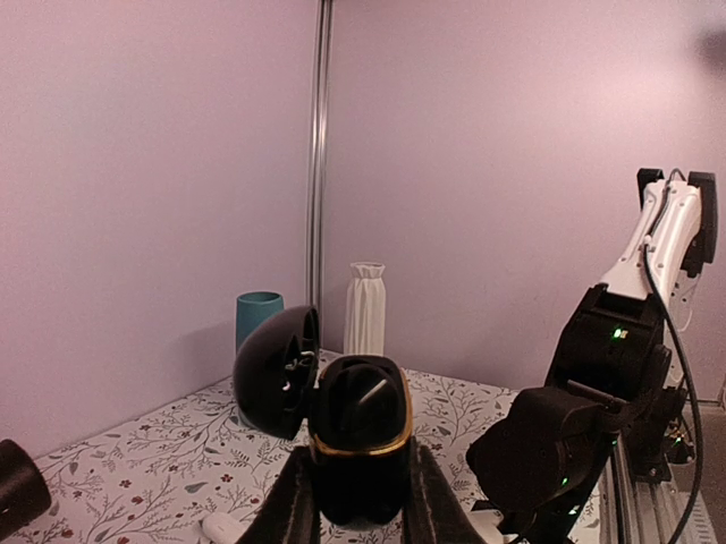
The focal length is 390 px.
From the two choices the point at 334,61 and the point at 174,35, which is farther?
the point at 334,61

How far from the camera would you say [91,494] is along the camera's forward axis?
1.167 ft

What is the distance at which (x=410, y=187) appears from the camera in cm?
84.8

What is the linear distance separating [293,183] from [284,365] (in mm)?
854

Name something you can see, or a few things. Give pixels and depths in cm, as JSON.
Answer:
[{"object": "case", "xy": [361, 436], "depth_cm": 6.9}, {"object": "lid", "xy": [276, 372], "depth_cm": 7.6}]

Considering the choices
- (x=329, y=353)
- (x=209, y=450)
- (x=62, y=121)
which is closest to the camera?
(x=62, y=121)

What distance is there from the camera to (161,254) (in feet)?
1.948

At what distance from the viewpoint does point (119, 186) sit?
0.507 metres

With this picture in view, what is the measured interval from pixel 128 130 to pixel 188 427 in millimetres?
484

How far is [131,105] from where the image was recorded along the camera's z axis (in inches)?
19.52

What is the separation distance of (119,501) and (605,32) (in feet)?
3.783

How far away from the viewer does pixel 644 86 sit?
0.574m

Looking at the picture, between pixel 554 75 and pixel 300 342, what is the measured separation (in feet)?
2.704

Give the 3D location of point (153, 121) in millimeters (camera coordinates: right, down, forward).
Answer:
(-334, -236, 540)

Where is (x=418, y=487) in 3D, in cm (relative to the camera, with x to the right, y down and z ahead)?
(1.2, 4.5, 6.9)

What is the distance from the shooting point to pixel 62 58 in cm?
37.6

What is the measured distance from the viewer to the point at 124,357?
1.769ft

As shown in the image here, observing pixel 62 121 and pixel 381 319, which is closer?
pixel 62 121
